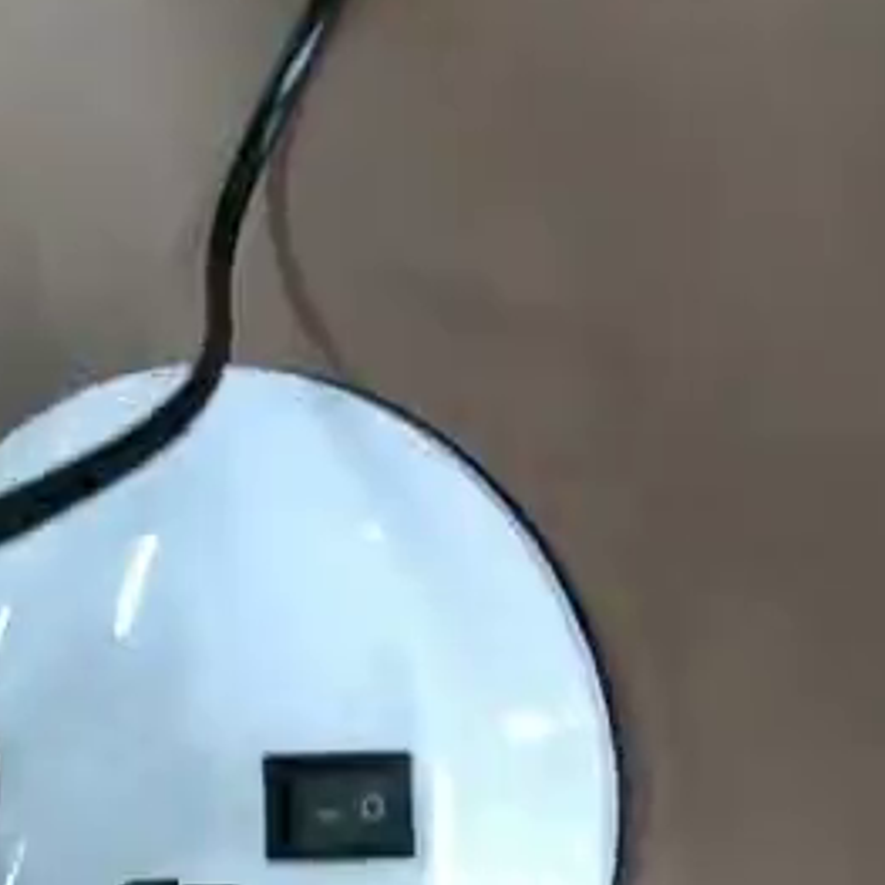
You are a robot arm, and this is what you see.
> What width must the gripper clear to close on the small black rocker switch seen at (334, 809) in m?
I'd estimate 0.016 meters.
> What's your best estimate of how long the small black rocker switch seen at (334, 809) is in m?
Estimated 0.022 meters.
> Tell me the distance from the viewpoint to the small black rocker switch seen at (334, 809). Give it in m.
It's 0.199 meters away.
